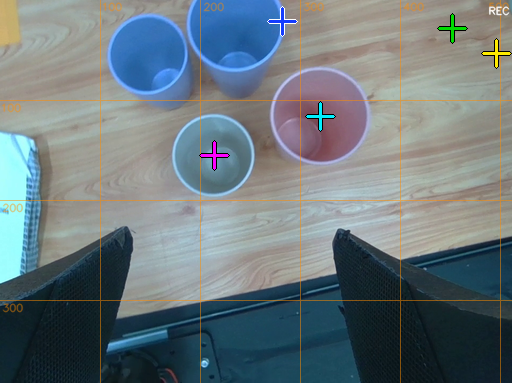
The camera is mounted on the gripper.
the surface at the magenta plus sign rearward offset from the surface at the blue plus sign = 12.3 cm
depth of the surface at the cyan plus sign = 40.8 cm
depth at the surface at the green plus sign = 44.9 cm
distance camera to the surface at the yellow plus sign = 45.0 cm
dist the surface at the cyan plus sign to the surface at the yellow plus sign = 24.5 cm
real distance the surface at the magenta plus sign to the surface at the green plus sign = 33.9 cm
